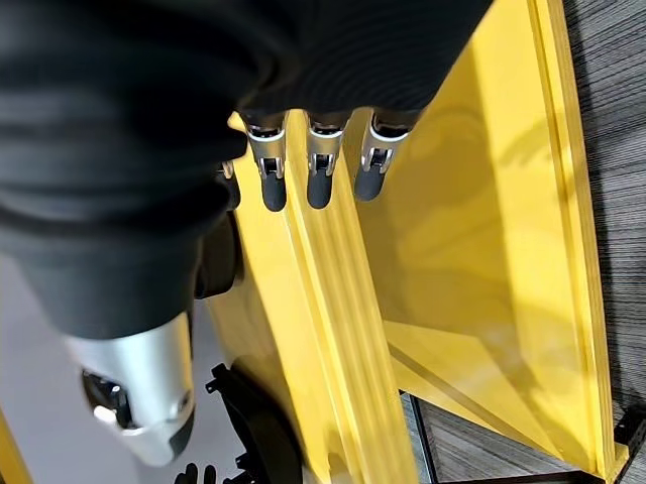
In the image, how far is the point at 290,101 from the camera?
7.5cm

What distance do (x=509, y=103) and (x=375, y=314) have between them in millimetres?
330

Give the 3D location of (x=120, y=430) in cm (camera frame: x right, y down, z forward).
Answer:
(-4.6, 4.3, 7.9)

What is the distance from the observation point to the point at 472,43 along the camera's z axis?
39.0 centimetres

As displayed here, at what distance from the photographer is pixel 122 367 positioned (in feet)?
0.226

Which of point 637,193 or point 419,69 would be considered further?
point 637,193

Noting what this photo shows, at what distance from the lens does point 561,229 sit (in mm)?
366

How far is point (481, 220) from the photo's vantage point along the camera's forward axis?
0.443 m

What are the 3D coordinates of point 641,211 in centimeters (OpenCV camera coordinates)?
(45.0, -6.2, 42.5)

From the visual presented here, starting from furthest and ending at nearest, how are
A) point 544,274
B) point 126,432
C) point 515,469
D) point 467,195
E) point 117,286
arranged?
1. point 515,469
2. point 467,195
3. point 544,274
4. point 126,432
5. point 117,286

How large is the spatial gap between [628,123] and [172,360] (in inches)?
23.38

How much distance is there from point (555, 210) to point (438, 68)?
386mm

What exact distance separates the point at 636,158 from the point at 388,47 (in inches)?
21.72

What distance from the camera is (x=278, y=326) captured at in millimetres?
270

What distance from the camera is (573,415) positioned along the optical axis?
0.418m

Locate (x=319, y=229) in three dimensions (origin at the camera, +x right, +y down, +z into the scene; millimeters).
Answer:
(7, -17, 195)

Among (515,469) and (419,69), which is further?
(515,469)

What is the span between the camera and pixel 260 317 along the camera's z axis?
0.307 meters

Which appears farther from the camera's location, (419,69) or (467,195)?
(467,195)

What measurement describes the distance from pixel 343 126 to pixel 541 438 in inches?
22.53

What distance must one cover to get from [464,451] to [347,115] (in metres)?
0.985

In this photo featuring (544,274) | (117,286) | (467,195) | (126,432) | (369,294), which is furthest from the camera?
(467,195)

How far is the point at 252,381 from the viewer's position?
0.400m
